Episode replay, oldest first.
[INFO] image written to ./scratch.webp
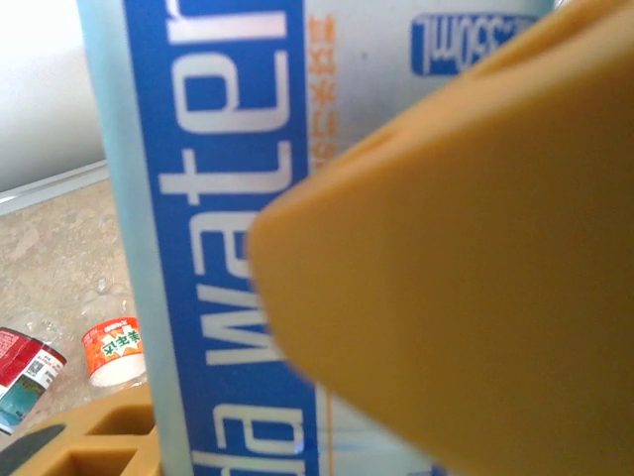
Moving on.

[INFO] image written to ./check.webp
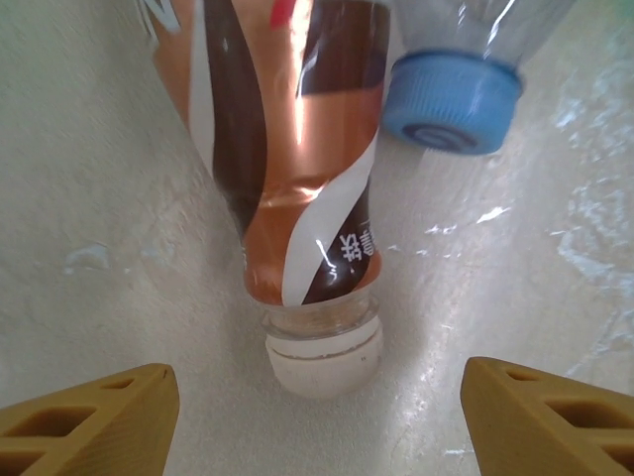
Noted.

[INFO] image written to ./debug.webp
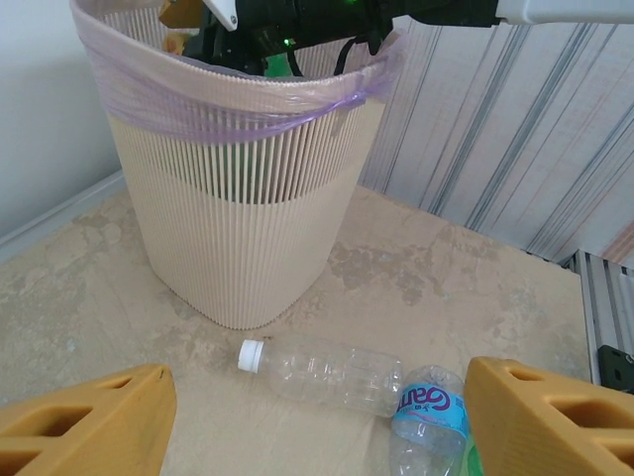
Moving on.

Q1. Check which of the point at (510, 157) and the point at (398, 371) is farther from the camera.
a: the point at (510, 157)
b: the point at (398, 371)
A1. a

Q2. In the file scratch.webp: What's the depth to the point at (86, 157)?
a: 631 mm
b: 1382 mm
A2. a

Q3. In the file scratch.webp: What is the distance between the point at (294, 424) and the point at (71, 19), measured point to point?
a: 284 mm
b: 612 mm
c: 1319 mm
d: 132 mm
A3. b

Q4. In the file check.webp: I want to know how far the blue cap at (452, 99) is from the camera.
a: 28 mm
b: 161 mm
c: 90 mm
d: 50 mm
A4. c

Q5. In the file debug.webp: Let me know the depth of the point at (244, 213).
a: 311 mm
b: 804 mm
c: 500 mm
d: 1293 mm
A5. a

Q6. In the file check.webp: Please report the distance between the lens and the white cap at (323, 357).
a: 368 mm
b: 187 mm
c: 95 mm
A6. c

